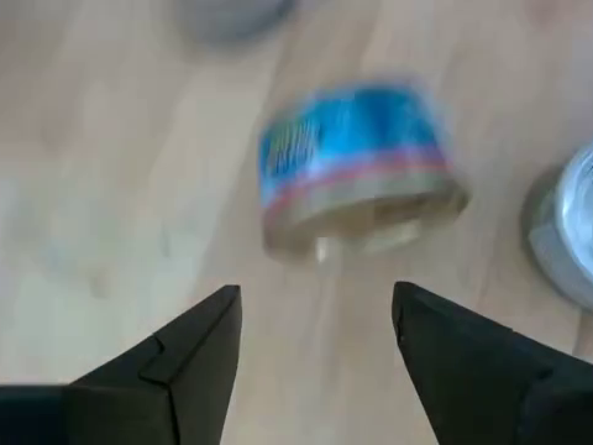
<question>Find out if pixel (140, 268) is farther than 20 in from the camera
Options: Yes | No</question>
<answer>No</answer>
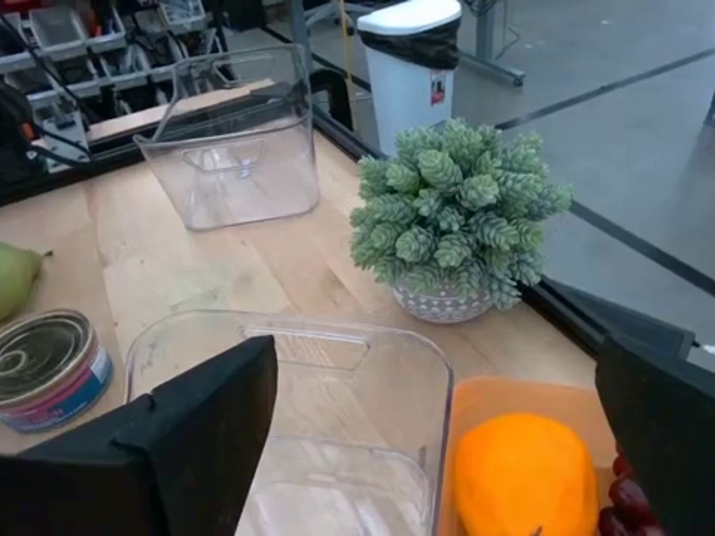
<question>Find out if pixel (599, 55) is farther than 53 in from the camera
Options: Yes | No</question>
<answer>Yes</answer>
